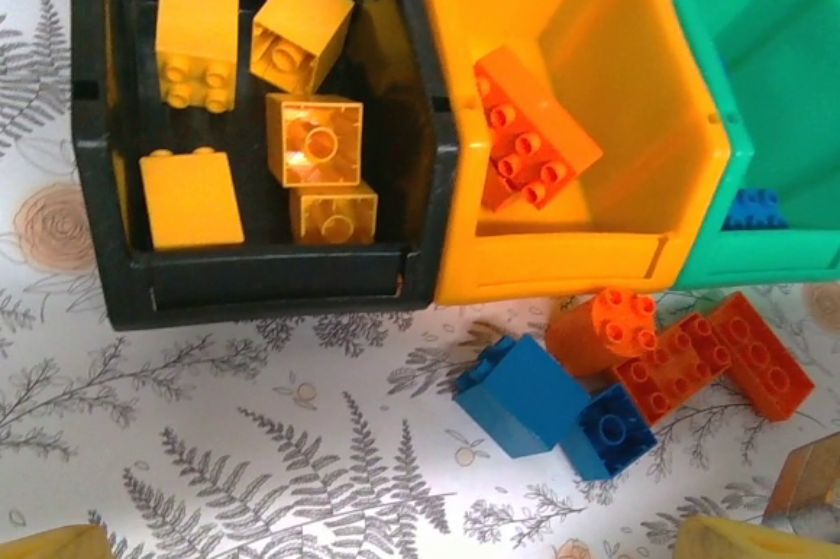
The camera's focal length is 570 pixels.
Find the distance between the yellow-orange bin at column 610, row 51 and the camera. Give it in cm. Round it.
It's 27 centimeters away.
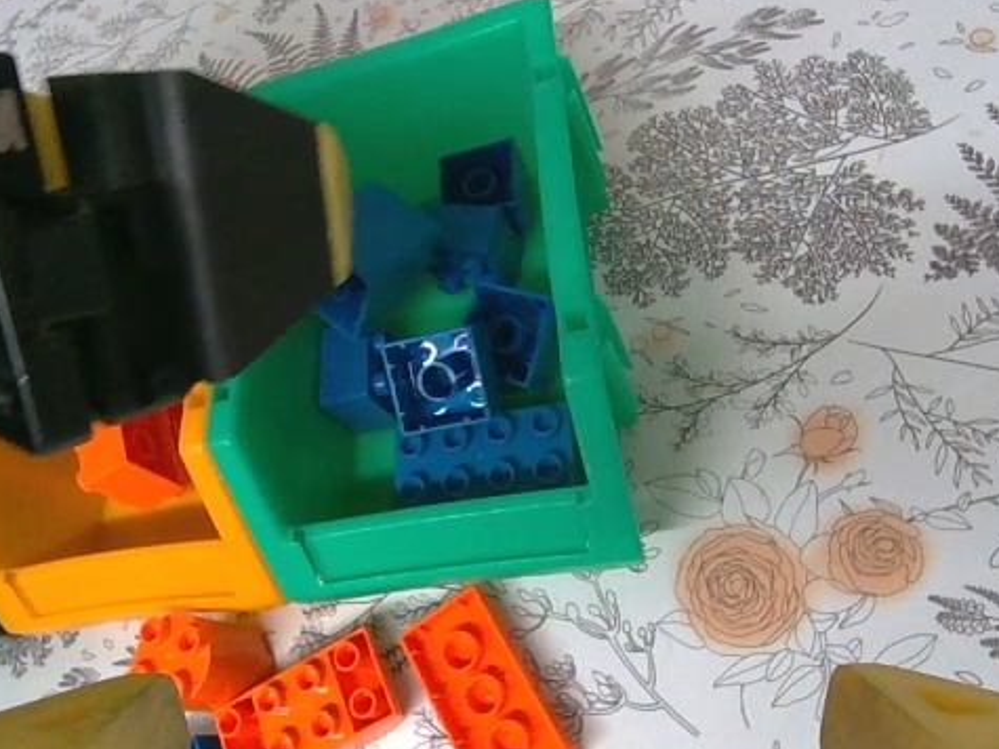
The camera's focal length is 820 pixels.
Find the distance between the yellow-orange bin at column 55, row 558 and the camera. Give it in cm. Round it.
It's 32 centimeters away.
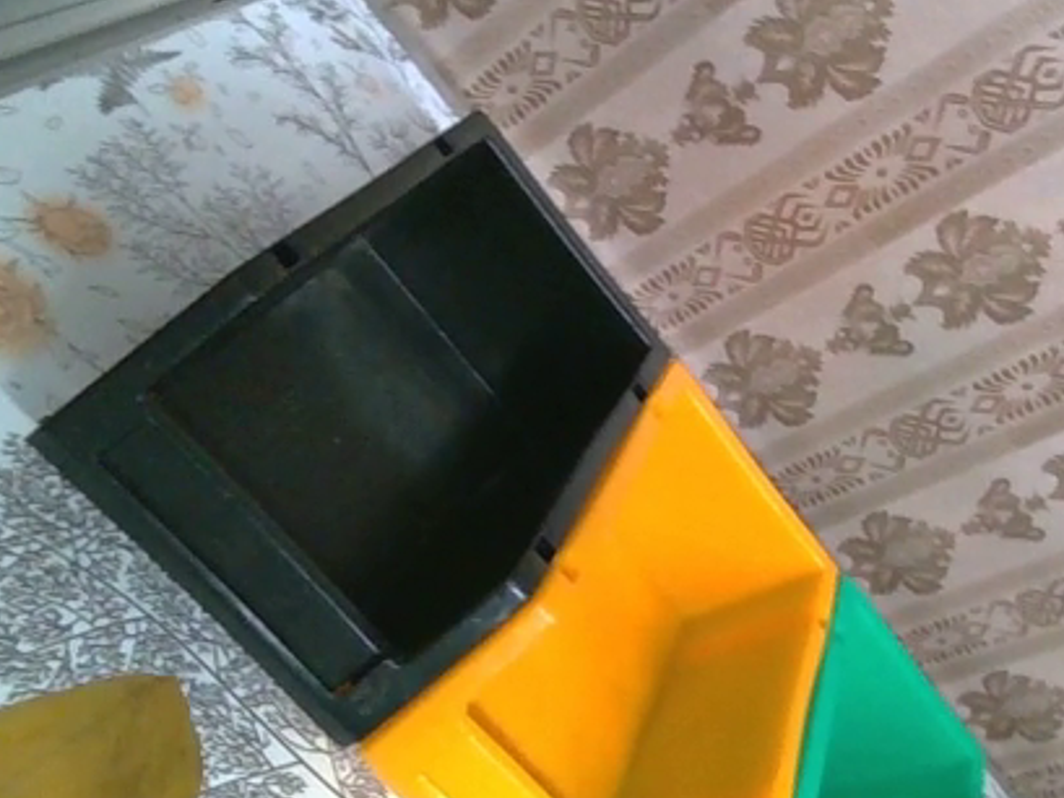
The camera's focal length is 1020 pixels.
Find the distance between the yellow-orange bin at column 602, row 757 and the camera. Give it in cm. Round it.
It's 39 centimeters away.
